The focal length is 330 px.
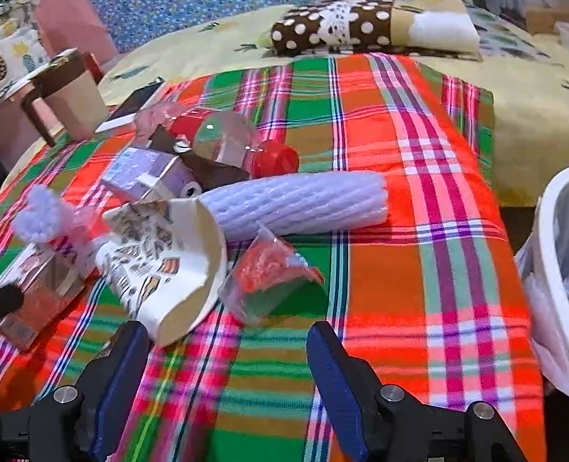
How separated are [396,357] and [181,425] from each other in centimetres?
10.2

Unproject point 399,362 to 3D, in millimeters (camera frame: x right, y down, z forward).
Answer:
(54, 57, 135)

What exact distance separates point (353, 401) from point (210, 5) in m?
1.49

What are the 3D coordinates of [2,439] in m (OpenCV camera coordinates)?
(-0.065, 0.051, 0.046)

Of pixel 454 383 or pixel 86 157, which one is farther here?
pixel 86 157

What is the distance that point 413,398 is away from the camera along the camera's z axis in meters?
0.08

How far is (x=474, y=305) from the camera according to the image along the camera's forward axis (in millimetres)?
144

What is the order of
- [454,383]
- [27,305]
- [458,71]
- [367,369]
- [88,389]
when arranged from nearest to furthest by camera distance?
[88,389]
[367,369]
[454,383]
[27,305]
[458,71]

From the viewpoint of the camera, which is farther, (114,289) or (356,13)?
(356,13)

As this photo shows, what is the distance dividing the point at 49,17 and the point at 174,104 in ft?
5.27

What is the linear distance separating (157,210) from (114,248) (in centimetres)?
4.9

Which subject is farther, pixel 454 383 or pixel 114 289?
pixel 114 289

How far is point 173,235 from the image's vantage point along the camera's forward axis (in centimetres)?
17.5

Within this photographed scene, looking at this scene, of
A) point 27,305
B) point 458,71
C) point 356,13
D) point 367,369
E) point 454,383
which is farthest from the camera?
point 356,13

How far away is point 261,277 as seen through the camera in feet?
0.52

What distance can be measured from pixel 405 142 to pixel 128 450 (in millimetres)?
261

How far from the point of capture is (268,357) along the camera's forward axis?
0.15m

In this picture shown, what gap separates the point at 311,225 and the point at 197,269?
0.214 feet

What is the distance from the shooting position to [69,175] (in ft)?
1.09

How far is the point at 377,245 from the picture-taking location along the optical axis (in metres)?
0.18

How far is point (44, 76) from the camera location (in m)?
0.33

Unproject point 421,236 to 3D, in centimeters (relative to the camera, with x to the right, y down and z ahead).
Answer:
(8.0, 0.2, 18.0)

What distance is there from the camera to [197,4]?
113.7cm
